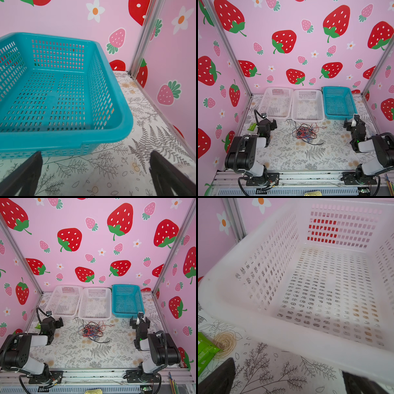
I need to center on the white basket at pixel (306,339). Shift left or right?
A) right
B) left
A)
